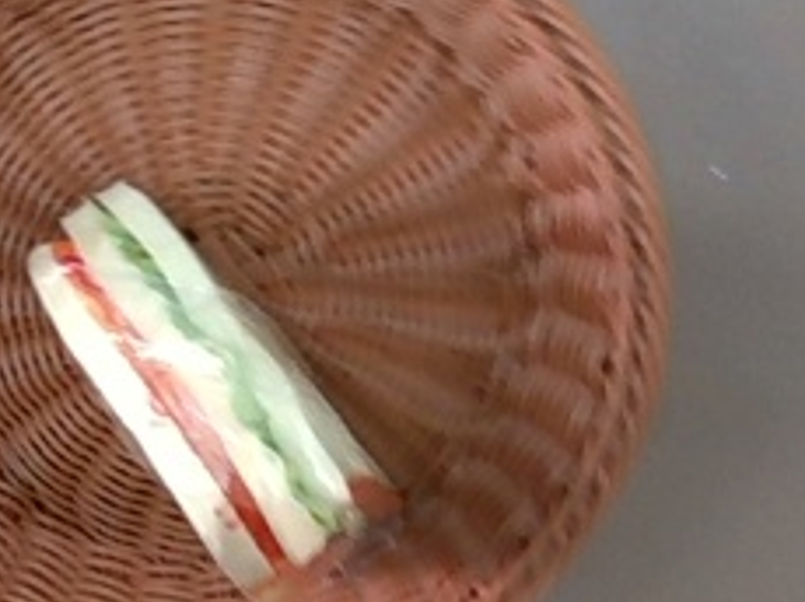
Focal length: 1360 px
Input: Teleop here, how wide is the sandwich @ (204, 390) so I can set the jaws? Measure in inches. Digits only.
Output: 2.2
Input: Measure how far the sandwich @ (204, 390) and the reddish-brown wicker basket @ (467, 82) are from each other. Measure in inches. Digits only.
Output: 5.5
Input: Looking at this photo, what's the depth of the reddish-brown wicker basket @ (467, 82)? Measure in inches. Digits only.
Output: 17.9
